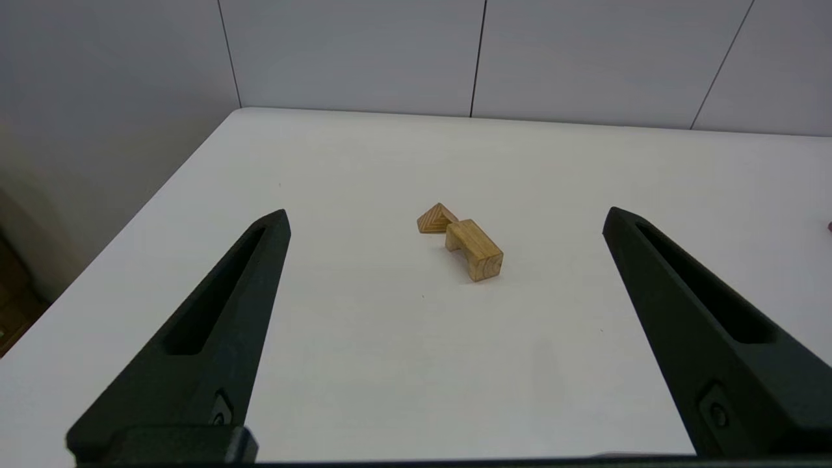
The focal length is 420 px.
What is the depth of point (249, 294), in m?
0.091
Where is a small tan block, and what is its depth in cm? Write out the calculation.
Pixel: (466, 238)
Edge pixels: (452, 223), (495, 275)
Apparent size = √((495 − 452)² + (275 − 223)²) = 67 px
Actual size ≈ 6.8 cm
Depth = focal length × actual size / apparent size = 420 × 6.8 / 67 = 42.6 cm
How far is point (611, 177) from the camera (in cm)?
59.1
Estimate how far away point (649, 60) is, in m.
0.668
